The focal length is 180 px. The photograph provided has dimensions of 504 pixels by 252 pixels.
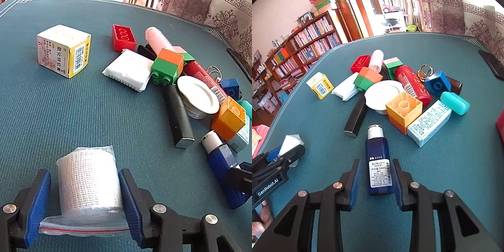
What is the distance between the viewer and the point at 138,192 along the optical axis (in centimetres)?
9.2

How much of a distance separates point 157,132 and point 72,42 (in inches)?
5.15

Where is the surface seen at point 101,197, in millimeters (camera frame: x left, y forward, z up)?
(12, 91, -39)

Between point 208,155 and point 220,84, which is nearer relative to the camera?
point 208,155

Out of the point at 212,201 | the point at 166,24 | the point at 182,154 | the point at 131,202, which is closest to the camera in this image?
the point at 131,202

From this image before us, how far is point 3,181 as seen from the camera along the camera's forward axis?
107 millimetres

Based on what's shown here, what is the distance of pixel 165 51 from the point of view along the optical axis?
0.22m

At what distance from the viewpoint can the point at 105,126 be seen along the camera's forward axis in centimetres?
16.6

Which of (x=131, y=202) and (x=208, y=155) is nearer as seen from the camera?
(x=131, y=202)

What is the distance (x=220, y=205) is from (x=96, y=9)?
467 mm

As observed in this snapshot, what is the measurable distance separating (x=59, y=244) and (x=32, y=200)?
47mm

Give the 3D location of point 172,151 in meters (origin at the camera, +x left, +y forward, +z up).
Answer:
(-0.046, 0.170, -0.024)

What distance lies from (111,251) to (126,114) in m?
0.13

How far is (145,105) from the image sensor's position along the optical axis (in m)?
0.20

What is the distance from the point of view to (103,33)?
29.7 cm

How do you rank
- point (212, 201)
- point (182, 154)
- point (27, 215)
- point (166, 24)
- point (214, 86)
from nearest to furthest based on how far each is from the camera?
point (27, 215)
point (212, 201)
point (182, 154)
point (214, 86)
point (166, 24)

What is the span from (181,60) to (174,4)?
0.48m

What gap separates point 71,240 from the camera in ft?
0.32

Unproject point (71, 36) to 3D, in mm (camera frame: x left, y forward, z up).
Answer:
(58, 183, 104)

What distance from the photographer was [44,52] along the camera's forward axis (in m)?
0.19

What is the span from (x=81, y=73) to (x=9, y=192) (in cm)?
15.9

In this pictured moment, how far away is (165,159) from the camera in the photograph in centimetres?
16.2

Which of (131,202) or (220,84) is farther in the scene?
(220,84)
